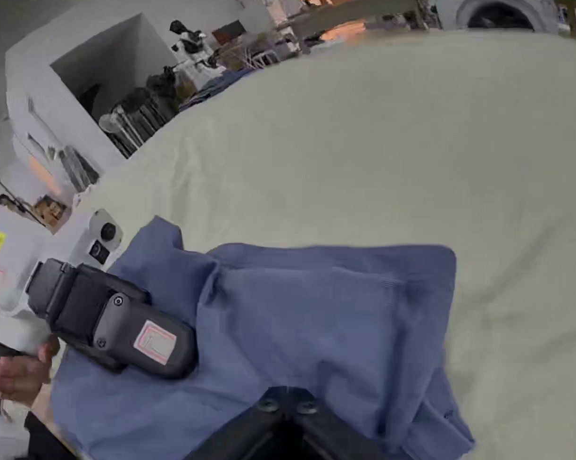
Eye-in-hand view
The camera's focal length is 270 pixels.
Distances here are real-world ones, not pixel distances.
Between the point at (172, 60) and the point at (305, 60), what's the distance? Round it.
Answer:
4.6 m
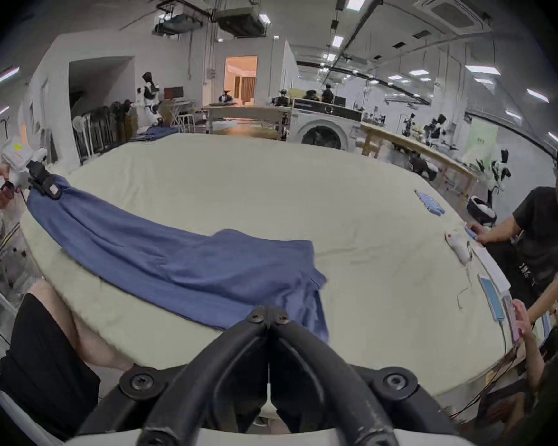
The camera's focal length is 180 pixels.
Between the point at (395, 356) and the point at (138, 243), what's the distance? Round it.
Answer:
0.5 m
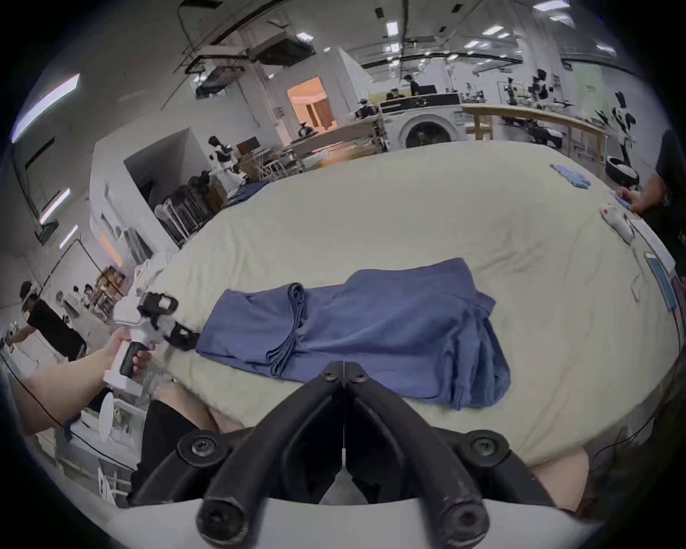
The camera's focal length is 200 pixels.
Between the point at (206, 262) and the point at (433, 368), what's the distance? Round it.
Answer:
0.7 m
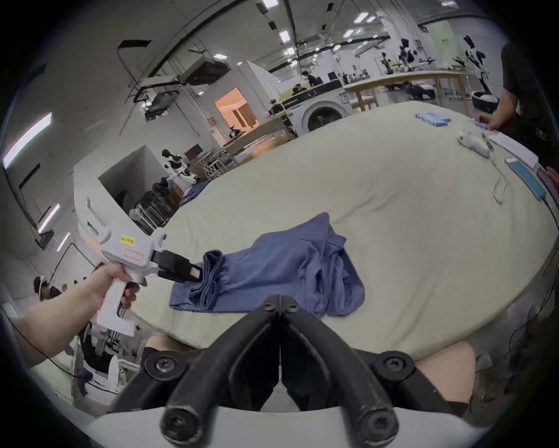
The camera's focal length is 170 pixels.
Between the point at (420, 208) and the point at (198, 180), what's the distance? Round it.
Answer:
4.2 m
